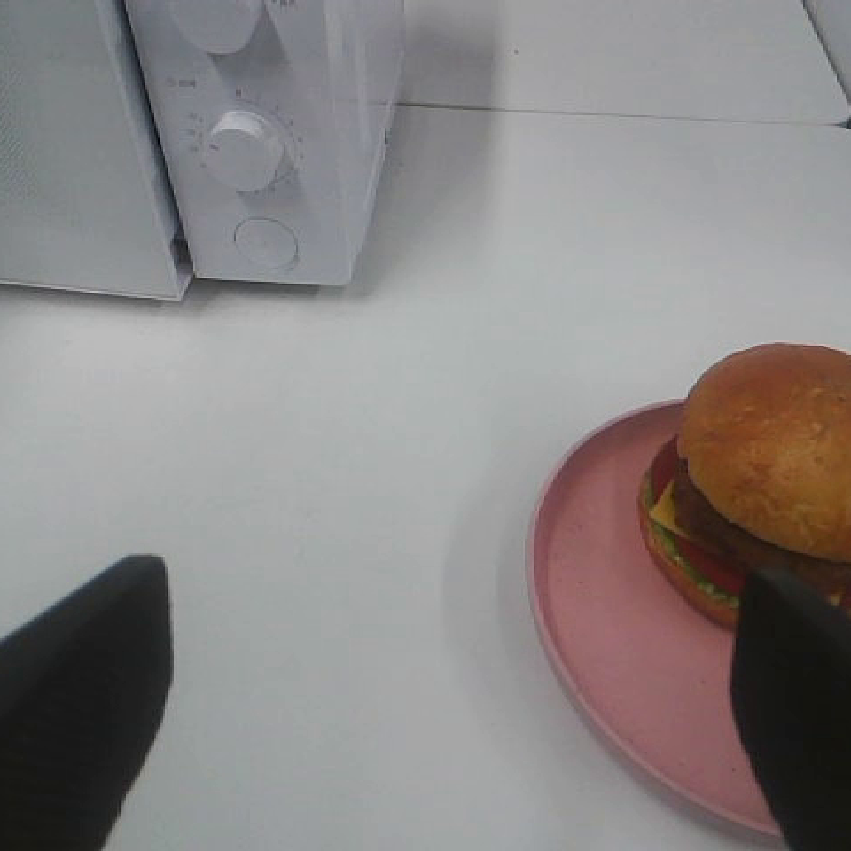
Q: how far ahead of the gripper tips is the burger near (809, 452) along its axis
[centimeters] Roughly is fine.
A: The burger near (809, 452) is 19 cm ahead.
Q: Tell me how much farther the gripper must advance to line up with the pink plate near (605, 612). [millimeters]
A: 217 mm from the fingertips.
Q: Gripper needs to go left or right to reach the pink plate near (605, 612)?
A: Right!
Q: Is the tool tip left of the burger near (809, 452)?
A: Yes.
